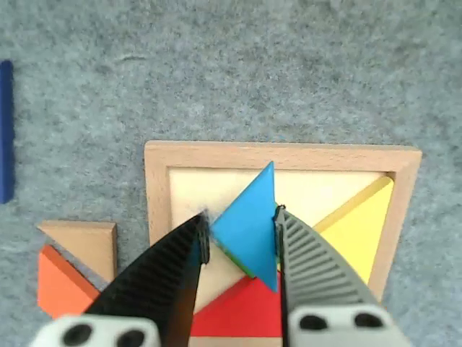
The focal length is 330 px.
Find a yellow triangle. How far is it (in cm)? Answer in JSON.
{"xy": [357, 231], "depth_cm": 15.7}
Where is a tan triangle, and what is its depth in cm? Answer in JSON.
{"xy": [87, 242], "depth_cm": 15.8}
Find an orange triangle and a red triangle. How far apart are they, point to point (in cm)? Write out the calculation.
Orange triangle: at (61, 290), depth ≈ 16.9 cm
Red triangle: at (242, 307), depth ≈ 17.3 cm
Offset in the image plane ≈ 9.4 cm
Depth offset = 17.3 − 16.9 = 0.4 cm
Distance = √(offset in the image plane² + depth offset²) = √(9.4² + 0.4²) = 9.4 cm
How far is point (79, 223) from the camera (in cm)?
16.0
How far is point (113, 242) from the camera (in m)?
0.161
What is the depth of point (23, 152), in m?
0.150
